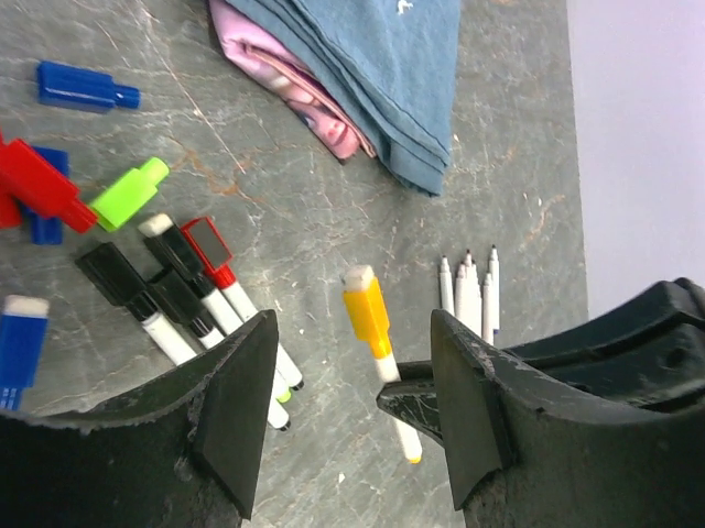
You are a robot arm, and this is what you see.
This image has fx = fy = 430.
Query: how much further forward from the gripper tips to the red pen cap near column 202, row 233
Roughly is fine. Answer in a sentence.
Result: The red pen cap near column 202, row 233 lies ahead of the gripper tips, along the gripper axis, by 5cm.
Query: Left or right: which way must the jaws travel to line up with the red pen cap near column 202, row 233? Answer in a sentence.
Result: For alignment with the red pen cap near column 202, row 233, the direction of travel is left.
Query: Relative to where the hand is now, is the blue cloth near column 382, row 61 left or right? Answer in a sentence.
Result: The side of the gripper that the blue cloth near column 382, row 61 is on is the right.
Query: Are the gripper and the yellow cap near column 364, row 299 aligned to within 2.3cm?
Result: yes
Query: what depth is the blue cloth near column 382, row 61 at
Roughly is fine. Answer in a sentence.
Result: Along the camera's viewing axis, the blue cloth near column 382, row 61 is 25cm out.
